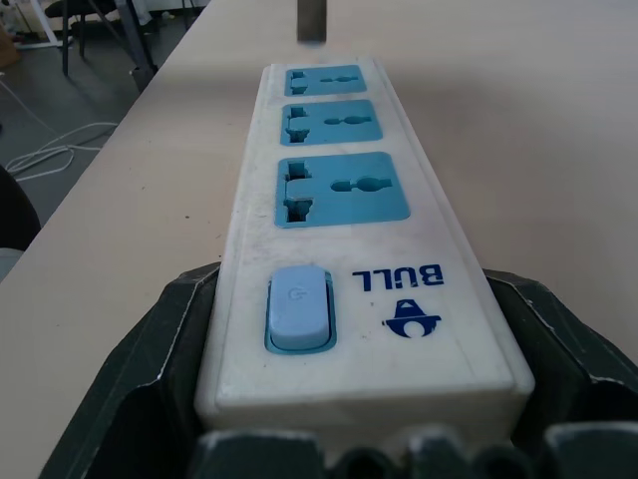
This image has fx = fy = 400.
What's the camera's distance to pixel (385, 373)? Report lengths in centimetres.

6.3

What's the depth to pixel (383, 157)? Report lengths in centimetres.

11.3

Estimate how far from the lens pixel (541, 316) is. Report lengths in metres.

0.067

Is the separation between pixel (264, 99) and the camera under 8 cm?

No.

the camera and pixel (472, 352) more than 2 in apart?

Yes.

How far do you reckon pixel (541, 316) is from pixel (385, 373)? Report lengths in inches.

1.1

